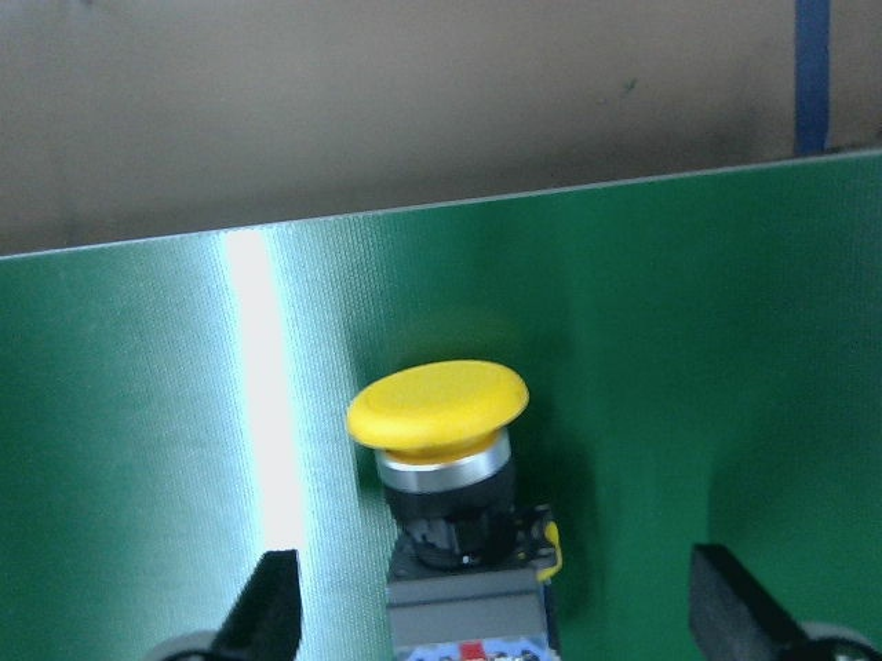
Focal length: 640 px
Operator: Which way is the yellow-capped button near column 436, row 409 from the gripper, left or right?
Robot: Left.
